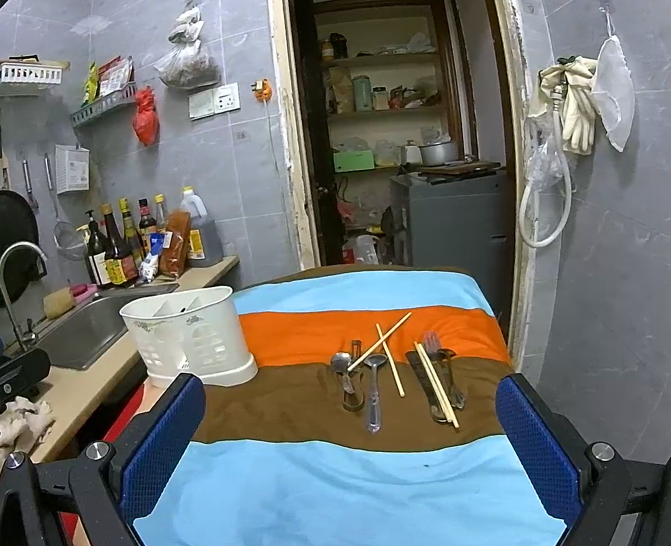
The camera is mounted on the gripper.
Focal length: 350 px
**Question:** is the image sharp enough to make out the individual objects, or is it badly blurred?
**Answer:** It's sharp enough to make out individual objects, though fine detail is a bit soft.

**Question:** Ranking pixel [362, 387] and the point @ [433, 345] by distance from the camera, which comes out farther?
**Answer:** The point @ [433, 345].

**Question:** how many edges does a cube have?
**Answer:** A cube has 12 edges.

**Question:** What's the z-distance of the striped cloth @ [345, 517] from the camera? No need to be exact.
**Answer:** 24cm.

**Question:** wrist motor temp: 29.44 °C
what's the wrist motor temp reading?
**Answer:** The wrist motor temperature reads 29.44 °C.

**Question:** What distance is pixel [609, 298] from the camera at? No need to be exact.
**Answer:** 68cm.

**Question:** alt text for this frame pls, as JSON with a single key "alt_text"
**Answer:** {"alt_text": "Gripper view of a kitchen with spoons and chopsticks on a striped cloth, a white plastic basket, and a sink along the left wall"}

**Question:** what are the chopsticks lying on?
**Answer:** the striped cloth

